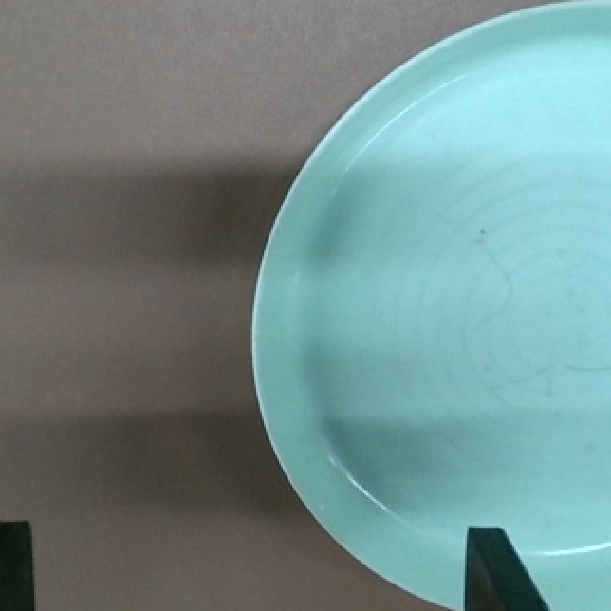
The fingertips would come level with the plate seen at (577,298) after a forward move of 6 centimetres.
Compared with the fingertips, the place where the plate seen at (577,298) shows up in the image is higher.
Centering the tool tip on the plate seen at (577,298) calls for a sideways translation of 9 centimetres right.
